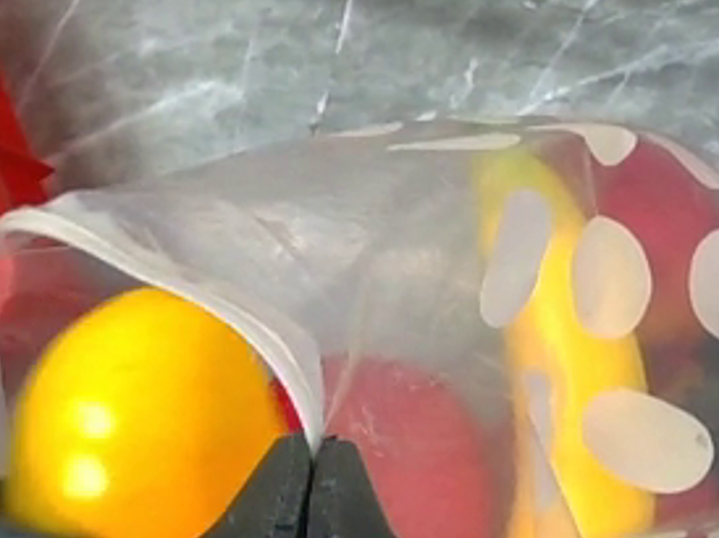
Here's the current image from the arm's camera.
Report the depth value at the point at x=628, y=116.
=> Depth: 364 millimetres.
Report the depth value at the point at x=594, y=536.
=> Depth: 211 millimetres.
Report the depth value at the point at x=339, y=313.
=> Depth: 179 millimetres.
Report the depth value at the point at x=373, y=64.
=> Depth: 395 millimetres.
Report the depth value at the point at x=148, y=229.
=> Depth: 176 millimetres.
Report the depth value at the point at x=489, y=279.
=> Depth: 209 millimetres.
